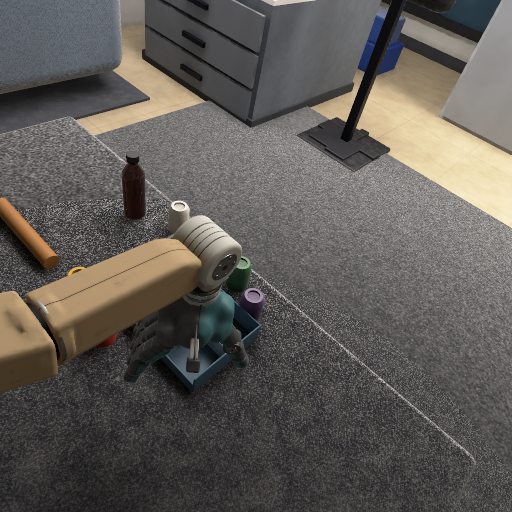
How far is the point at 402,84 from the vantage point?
4319 millimetres

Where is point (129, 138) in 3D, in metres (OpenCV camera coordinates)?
(-0.840, -0.780, 2.725)

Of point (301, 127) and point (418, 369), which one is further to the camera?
point (301, 127)

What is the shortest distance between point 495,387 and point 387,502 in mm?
1430

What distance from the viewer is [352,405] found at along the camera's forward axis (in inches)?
35.61

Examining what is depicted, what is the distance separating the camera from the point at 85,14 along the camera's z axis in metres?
2.531

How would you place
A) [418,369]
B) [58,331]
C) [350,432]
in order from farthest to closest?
[418,369] → [350,432] → [58,331]

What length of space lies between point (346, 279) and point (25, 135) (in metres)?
1.601

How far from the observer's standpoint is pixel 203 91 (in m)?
3.259

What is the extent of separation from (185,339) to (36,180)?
0.890 metres

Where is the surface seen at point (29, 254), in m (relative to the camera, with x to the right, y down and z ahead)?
(-0.563, -0.004, 1.022)

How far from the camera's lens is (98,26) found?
263.5 centimetres

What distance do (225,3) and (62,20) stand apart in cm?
102.9

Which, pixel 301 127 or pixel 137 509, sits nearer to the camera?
pixel 137 509

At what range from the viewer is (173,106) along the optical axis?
3163 millimetres

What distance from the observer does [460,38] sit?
475.5 cm

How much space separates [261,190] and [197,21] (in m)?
1.442

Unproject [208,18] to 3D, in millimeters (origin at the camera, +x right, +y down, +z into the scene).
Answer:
(-334, -1669, 2887)

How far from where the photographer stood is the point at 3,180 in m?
1.180

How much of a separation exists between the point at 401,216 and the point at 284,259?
961 mm

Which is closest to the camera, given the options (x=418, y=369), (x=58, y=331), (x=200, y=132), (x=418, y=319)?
(x=58, y=331)

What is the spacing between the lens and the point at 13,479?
2.295ft
